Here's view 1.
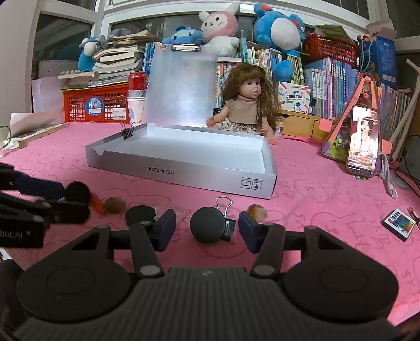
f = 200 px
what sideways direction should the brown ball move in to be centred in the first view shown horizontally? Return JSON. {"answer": "right"}
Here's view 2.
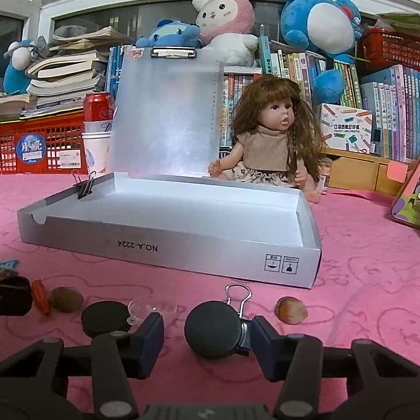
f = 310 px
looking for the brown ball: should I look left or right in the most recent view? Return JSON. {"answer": "right"}
